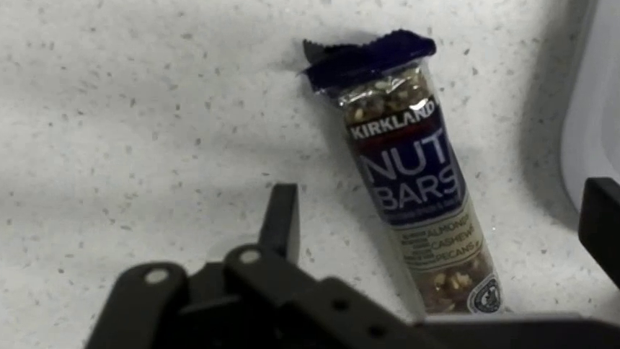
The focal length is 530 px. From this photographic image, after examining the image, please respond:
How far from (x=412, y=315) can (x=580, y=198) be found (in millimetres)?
94

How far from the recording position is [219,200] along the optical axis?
217mm

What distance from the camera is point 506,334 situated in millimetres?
89

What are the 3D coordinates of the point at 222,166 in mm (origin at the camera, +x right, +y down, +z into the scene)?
(-34, -3, 209)

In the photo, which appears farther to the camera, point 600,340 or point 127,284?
point 127,284

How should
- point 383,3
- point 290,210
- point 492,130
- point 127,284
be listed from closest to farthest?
1. point 127,284
2. point 290,210
3. point 383,3
4. point 492,130

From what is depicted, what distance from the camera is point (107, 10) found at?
182 mm

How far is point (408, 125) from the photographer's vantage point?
0.577 feet

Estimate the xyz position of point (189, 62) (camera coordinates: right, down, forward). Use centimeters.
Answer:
(-4.3, -4.0, 18.9)

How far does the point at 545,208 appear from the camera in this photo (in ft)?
0.69

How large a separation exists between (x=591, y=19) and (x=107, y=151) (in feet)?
0.59

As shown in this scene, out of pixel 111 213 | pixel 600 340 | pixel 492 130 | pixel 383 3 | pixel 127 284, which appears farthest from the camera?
pixel 111 213

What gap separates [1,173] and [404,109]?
0.16 m

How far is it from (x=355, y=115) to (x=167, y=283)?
0.308 ft

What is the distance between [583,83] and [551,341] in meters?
0.11

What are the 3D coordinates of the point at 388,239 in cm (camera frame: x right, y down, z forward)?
(3.1, 2.6, 21.1)

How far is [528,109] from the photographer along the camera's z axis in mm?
191

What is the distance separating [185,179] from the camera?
213mm

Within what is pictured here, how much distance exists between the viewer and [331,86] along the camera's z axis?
181mm

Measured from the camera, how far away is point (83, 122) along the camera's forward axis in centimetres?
20.3

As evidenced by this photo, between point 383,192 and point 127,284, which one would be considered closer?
point 127,284

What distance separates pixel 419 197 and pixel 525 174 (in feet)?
0.16

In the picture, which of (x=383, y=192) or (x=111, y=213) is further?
(x=111, y=213)
